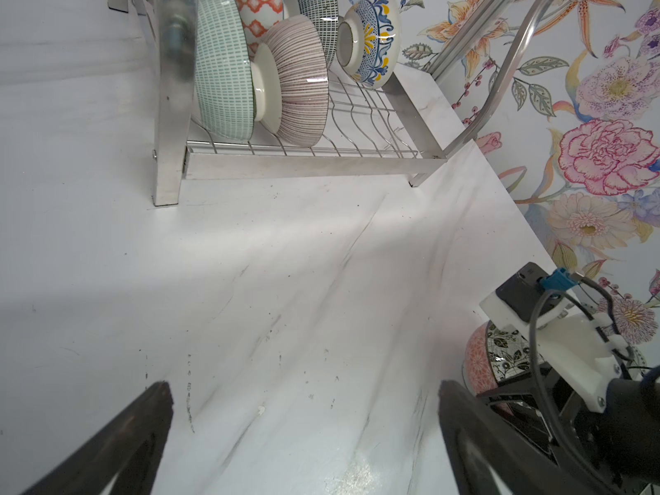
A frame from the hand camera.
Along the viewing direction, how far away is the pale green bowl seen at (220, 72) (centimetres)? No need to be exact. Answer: About 20 centimeters.
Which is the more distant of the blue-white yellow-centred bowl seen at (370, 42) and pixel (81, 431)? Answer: The blue-white yellow-centred bowl seen at (370, 42).
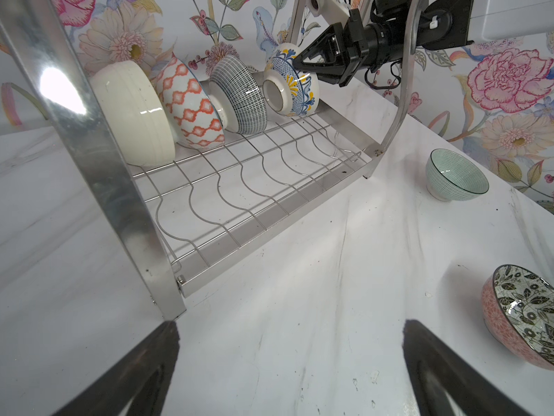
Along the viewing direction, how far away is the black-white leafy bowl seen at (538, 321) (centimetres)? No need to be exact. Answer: About 30 centimeters.
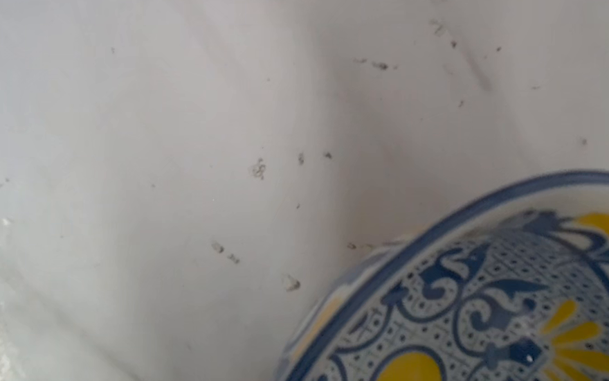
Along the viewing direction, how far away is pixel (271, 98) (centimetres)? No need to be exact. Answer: About 11 centimeters.
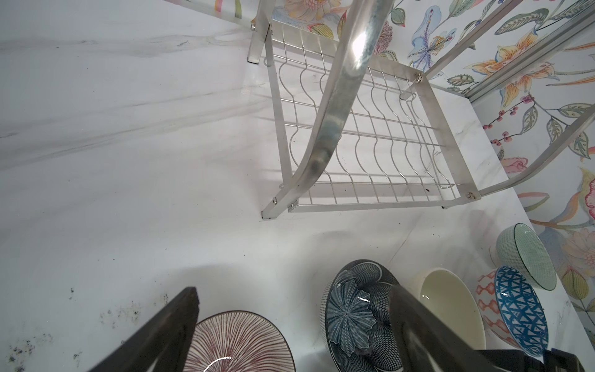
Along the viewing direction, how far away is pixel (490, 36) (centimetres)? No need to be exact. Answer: About 56 centimeters.
